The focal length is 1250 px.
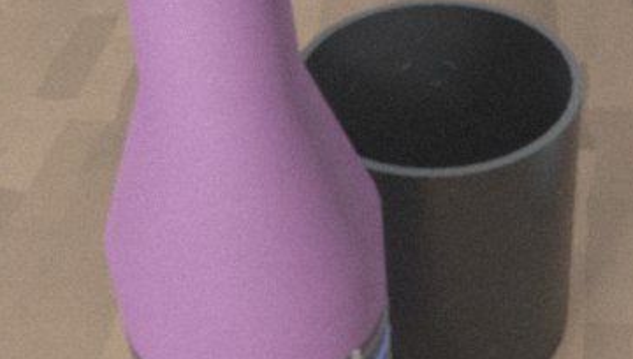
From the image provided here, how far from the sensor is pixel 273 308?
256 mm

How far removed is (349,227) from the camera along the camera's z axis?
26.2 cm

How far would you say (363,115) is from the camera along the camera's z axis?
429mm

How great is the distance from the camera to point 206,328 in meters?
0.26

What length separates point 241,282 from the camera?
0.25 metres

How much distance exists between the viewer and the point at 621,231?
0.46 meters

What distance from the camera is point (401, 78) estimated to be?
426 millimetres

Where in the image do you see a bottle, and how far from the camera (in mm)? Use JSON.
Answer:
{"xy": [241, 208], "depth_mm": 248}

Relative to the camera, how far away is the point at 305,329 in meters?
0.26
